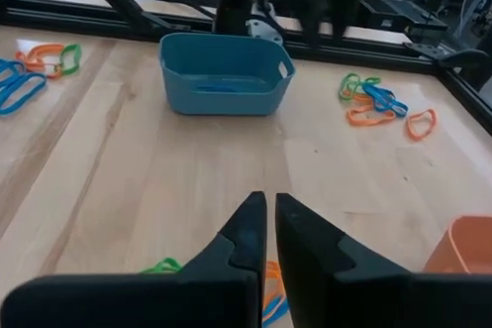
The sideways and vertical offset from the gripper's axis to the orange basket located at (x=489, y=244) is 19 cm right and 10 cm down.
For the TCP to aim directly at the blue basket located at (x=227, y=71), the required in-plane correction is 3 cm left and 0 cm up.
Ignoring sideways offset, the blue basket located at (x=227, y=71) is ahead of the fingertips along the gripper's axis by 35 cm.
Relative to the camera, the orange basket located at (x=489, y=244) sits at a depth of 26 cm.
